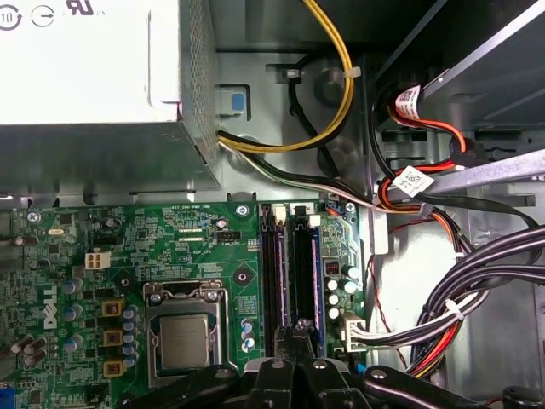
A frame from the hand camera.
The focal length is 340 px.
[request] Tell me how far it is between the silver power supply near [94, 77] and the processor socket near [183, 336].
1) 617 mm
2) 325 mm
3) 171 mm
[reply] 3)
[request] how much further is the processor socket near [183, 336] than the silver power supply near [94, 77] from the cam
1) 129 mm
2) 60 mm
3) 277 mm
[reply] 1)
[request] What's the depth to the point at [162, 133]?
1) 435 mm
2) 201 mm
3) 93 mm
[reply] 3)
[request] What depth would a depth sensor at the camera report for the point at [102, 363]?
1) 1419 mm
2) 398 mm
3) 752 mm
4) 211 mm
[reply] 4)
[request] Estimate depth: the point at [238, 210].
1) 130 mm
2) 223 mm
[reply] 2)
[request] Which has the larger distance to the camera, the green motherboard near [171, 247] or the point at [484, 175]?
1) the point at [484, 175]
2) the green motherboard near [171, 247]
[reply] 2)
[request] The point at [110, 137]: less than 50 mm from camera?
1) No
2) Yes
[reply] 1)
[request] Looking at this photo, is the point at [119, 103] farther from the camera than the point at [544, 279]?
1) Yes
2) No
[reply] 2)
